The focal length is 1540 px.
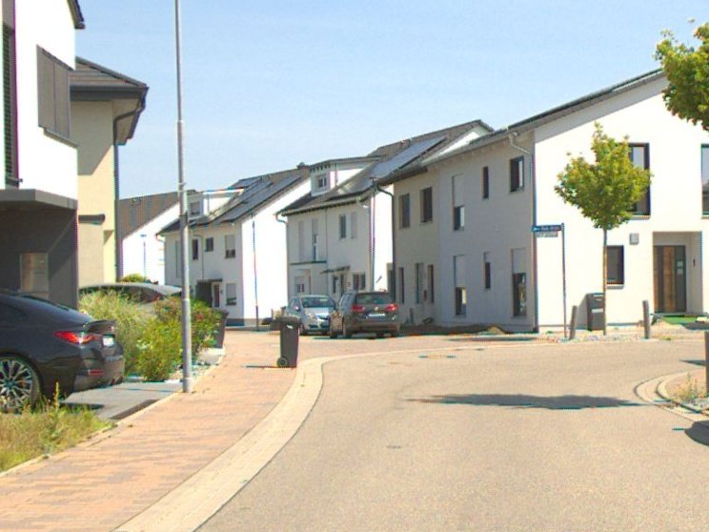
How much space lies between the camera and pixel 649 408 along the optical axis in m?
20.5

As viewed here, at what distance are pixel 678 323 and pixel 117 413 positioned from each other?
3063 cm

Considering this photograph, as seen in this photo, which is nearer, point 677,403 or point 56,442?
point 56,442

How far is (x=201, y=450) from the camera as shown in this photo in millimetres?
14848

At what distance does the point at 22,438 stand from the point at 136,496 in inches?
115

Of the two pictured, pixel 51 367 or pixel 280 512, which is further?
pixel 51 367

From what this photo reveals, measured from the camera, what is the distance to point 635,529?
9933 millimetres

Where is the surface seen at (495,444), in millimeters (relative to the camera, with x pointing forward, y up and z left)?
(15672, -1743, -1438)

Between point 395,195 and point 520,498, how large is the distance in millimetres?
54387

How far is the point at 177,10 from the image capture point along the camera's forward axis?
23.0 meters

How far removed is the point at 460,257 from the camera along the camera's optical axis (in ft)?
185

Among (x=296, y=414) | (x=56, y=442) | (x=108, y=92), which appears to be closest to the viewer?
(x=56, y=442)

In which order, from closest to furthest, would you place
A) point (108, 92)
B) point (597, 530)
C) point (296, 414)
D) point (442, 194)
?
point (597, 530) → point (296, 414) → point (108, 92) → point (442, 194)

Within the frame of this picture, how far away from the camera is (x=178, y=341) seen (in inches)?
996

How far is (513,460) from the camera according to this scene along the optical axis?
14299 mm

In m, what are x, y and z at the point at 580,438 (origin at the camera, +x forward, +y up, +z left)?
(16.33, -1.76, -2.42)

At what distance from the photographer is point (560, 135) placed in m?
47.7

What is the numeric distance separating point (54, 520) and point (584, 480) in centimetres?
442

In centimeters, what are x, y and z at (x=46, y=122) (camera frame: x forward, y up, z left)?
(2804, 242, 540)

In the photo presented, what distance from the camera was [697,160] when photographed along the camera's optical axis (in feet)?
159

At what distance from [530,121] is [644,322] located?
11311 millimetres

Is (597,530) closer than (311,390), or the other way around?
(597,530)

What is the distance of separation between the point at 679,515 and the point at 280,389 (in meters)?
13.6
